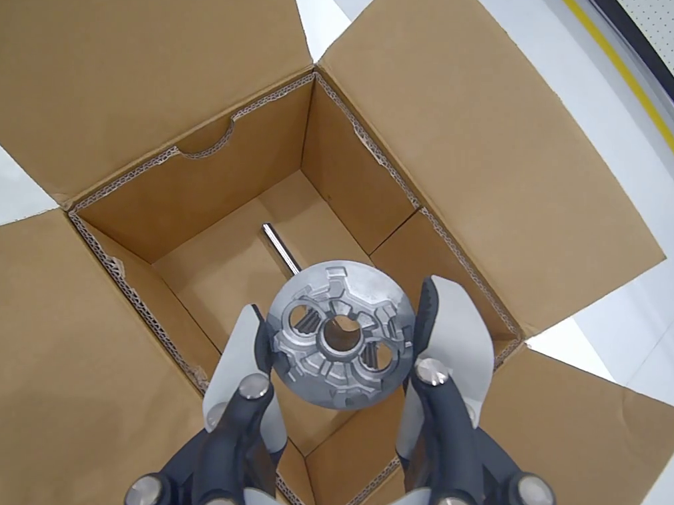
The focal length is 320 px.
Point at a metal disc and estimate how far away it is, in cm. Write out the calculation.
Pixel: (309, 335)
Edges: (340, 260), (340, 409)
Apparent size = 409 − 260 = 149 px
Real size ≈ 5.5 cm
Distance = focal length × real size ÷ apparent size = 320 × 5.5 ÷ 149 = 11.8 cm
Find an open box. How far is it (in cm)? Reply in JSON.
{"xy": [470, 136], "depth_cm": 25.1}
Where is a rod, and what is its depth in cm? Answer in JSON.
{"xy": [278, 248], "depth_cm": 38.9}
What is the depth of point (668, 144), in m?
1.496
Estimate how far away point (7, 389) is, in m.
0.171
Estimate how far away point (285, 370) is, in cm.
12.0
